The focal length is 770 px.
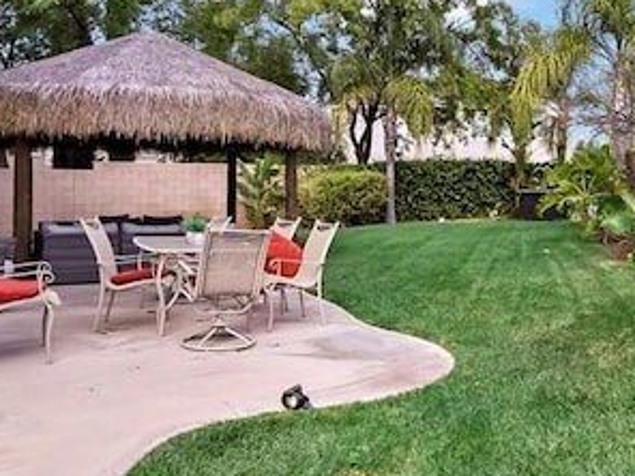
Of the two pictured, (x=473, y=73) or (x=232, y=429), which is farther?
(x=473, y=73)

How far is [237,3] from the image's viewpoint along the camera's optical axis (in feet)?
81.8

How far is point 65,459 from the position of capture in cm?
404

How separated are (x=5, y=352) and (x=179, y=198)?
13.4 meters

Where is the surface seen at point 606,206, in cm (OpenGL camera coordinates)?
(356, 38, -916)

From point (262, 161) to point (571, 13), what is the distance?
8069 millimetres

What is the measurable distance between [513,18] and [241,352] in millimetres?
21514

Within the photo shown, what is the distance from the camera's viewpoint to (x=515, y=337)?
6379mm

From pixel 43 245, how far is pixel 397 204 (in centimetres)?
1354

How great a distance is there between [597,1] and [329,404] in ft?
43.0

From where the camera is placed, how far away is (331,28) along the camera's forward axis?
24.0 metres

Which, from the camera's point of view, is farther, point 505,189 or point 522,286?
point 505,189

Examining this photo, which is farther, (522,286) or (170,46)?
(170,46)

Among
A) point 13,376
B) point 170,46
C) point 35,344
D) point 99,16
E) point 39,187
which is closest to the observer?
point 13,376

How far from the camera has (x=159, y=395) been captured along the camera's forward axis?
5.16 m

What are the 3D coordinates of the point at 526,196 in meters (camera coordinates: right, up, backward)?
(6.03, 1.20, -21.61)

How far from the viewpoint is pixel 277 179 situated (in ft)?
64.9

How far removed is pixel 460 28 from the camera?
24.5 metres

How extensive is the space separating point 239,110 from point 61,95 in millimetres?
2161

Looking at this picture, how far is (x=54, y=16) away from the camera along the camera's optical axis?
22047mm

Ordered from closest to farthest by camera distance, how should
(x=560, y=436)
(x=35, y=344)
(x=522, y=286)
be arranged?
1. (x=560, y=436)
2. (x=35, y=344)
3. (x=522, y=286)

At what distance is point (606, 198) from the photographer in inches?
374

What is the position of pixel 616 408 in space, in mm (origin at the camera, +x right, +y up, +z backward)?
(1734, -989, -4353)
